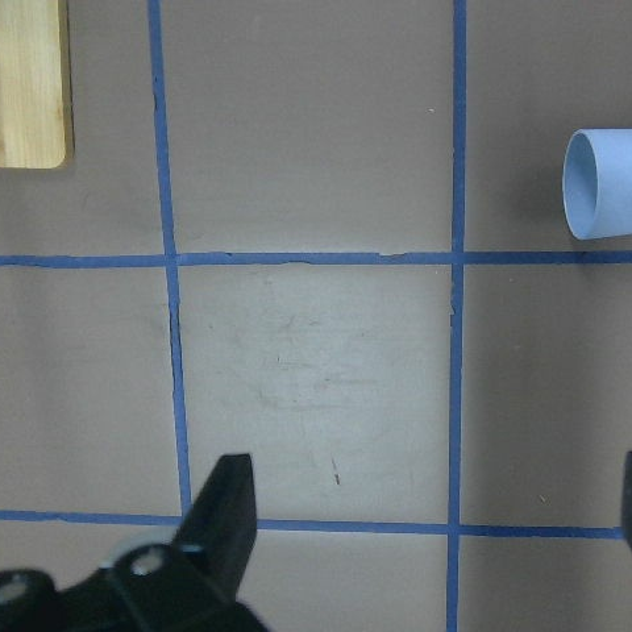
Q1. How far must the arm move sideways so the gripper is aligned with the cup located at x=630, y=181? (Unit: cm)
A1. 14.0 centimeters right or so.

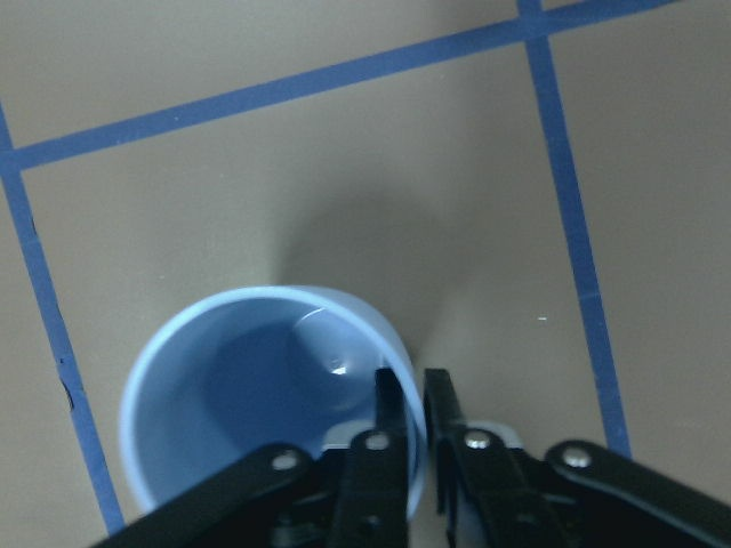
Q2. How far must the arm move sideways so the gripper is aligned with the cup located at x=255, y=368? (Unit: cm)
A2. 6.0 centimeters left or so.

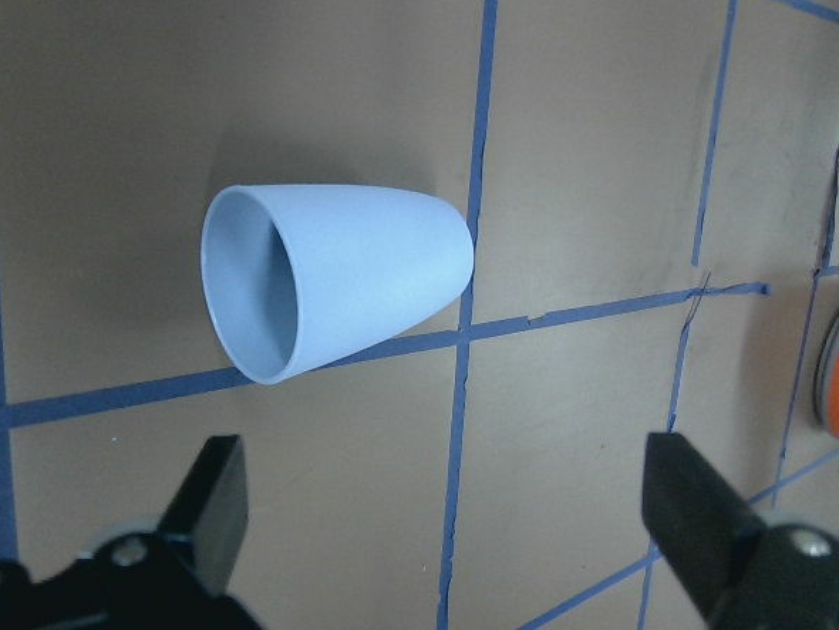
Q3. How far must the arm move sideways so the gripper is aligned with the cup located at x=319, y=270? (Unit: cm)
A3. 4.1 centimeters left or so.

